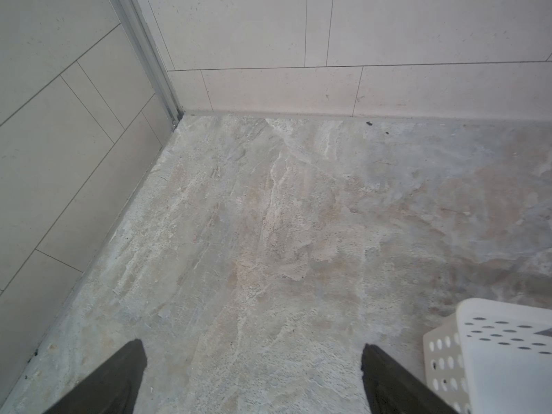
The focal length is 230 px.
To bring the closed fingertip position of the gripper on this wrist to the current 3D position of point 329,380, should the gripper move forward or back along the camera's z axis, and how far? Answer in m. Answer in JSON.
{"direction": "forward", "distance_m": 0.142}

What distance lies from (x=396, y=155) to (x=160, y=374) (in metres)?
0.426

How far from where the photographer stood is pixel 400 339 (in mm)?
249

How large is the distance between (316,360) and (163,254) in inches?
9.34

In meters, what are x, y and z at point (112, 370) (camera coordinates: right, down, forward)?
(-0.050, 0.047, 0.065)

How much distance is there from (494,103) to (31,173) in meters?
0.676

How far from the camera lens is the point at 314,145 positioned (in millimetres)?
408

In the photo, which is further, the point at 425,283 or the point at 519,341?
the point at 425,283

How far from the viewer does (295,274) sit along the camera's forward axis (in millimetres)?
294

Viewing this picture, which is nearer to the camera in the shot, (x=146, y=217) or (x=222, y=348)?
(x=222, y=348)

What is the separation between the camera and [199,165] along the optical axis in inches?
16.26

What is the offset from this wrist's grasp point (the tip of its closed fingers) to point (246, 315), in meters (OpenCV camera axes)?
(-0.027, 0.068, 0.180)

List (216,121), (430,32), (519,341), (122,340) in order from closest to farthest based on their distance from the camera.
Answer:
(519,341), (122,340), (430,32), (216,121)

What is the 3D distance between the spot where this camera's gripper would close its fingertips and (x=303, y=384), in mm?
185

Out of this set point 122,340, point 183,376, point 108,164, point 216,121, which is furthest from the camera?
point 216,121

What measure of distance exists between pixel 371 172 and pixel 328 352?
0.798ft

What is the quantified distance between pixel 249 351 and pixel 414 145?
0.369m

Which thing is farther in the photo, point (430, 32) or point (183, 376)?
point (430, 32)

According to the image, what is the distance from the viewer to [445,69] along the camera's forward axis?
37.7cm

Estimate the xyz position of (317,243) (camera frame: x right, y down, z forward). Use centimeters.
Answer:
(5.3, 4.6, 31.3)

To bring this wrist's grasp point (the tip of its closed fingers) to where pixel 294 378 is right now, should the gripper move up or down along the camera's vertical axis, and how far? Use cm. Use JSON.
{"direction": "down", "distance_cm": 11.2}

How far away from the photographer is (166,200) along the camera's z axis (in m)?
0.376

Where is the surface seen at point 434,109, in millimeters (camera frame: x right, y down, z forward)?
(265, -154, 423)

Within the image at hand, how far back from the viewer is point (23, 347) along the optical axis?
10.84 inches

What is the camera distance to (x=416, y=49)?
36.7 centimetres

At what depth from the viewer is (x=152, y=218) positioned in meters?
0.359

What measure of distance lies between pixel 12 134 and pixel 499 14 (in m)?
0.617
